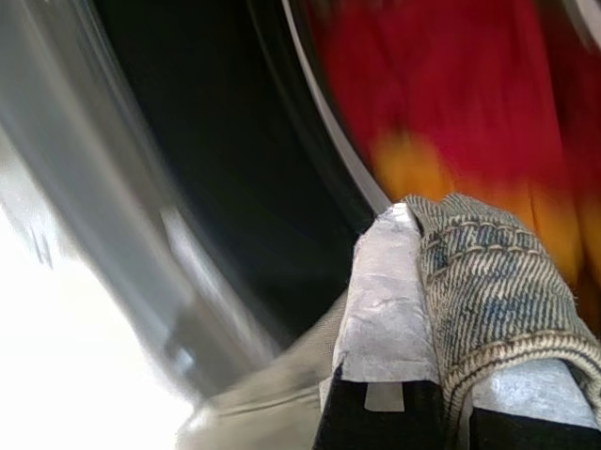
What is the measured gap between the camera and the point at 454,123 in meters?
0.388

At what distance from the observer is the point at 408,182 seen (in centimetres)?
40.3

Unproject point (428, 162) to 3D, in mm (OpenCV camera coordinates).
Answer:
(86, -42, 399)

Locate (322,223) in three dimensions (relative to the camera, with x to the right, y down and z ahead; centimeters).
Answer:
(1.3, -0.1, 33.5)

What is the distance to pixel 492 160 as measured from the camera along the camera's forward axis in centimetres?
37.6

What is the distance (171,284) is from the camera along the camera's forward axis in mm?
358

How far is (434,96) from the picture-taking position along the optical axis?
1.301 ft

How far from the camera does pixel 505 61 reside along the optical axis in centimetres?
36.9

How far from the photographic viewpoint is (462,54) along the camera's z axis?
387mm

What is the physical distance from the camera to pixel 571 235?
0.376m

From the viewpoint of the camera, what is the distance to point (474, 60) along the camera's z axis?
381mm
